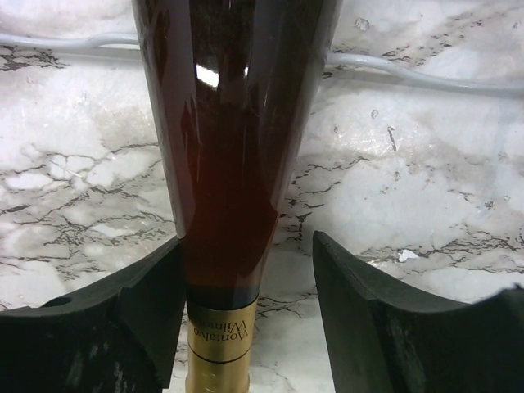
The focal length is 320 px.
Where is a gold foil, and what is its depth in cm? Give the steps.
Position in the image: (219, 335)
Endpoints: (189, 346), (250, 347)
Size in pixels = sqrt((250 - 189)^2 + (347 - 346)^2) = 61 px
True size ≈ 2.5 cm
Depth = focal length * true size / size in pixels = 320 * 2.5 / 61 = 13.1 cm
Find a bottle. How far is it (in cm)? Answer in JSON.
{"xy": [235, 65], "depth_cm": 8.5}
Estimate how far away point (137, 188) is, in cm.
16.0
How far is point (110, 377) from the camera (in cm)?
6.9
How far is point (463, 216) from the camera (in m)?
0.152
